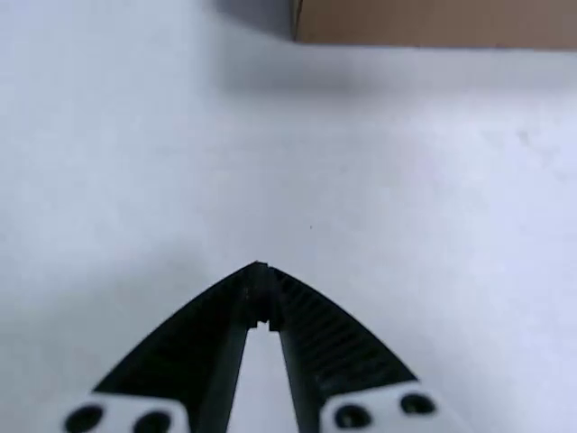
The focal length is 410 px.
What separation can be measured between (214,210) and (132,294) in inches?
1.80

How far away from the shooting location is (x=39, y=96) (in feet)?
0.595

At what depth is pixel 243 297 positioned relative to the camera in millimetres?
116

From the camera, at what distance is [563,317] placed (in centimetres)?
17.1

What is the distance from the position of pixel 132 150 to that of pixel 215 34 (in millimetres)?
74

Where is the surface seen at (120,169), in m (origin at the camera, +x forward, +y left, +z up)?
(0.173, 0.071, 0.020)

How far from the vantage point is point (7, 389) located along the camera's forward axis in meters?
0.140

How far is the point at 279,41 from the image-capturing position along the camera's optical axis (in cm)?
20.7

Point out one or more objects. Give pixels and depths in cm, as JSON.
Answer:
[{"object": "box", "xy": [434, 23], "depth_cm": 18.8}]

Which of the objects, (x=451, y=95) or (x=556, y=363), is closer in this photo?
(x=556, y=363)

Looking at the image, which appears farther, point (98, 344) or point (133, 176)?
point (133, 176)

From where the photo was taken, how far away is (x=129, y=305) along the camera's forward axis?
154mm

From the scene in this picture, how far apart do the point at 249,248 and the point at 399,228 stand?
0.216ft

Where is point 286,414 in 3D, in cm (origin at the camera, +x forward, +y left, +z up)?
(14.6, 0.1, -7.1)

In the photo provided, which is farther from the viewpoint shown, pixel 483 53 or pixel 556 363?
pixel 483 53

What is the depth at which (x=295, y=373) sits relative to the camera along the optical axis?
0.093m

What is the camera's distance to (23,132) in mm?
175

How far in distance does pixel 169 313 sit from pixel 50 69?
0.126 metres
